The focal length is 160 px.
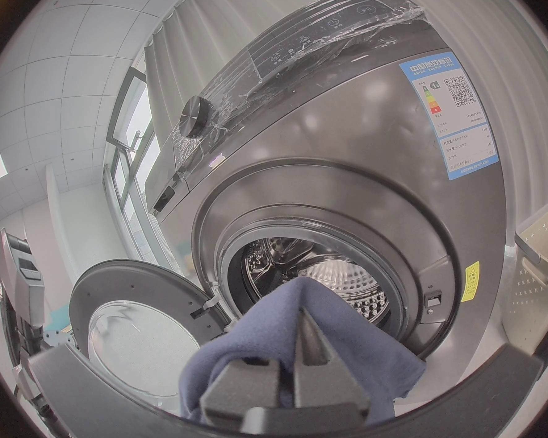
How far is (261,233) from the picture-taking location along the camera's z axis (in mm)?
207

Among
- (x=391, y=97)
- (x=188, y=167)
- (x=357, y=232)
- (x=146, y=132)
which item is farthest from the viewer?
(x=146, y=132)

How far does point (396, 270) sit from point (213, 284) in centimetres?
33.9

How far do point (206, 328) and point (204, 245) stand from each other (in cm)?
19.0

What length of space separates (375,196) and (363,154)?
0.04 m

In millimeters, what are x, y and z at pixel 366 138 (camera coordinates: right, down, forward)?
(79, -70, 116)

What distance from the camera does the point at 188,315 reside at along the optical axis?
28.5 cm

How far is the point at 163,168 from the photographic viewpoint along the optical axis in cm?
26.6

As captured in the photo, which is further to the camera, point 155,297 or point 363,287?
point 363,287

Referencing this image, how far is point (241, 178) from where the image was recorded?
0.20 m

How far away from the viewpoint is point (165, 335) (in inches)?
10.00

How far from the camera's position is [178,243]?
0.33 meters

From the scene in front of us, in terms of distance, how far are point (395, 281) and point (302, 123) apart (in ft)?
0.64

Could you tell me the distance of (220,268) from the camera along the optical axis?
28.2 centimetres

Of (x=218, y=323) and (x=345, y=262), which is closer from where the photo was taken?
(x=218, y=323)

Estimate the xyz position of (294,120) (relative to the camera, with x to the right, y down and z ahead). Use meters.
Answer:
(0.019, -0.095, 0.139)

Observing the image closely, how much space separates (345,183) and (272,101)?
11.1cm

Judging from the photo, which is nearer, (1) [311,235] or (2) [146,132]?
(1) [311,235]

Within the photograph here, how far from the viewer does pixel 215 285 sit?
331 mm

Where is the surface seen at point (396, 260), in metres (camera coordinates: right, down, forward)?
(0.130, 0.045, 0.141)

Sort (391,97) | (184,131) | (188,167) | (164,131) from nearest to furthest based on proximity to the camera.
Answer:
(391,97)
(184,131)
(188,167)
(164,131)

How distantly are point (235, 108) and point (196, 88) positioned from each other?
1006 mm

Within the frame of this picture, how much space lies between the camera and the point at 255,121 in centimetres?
15.5
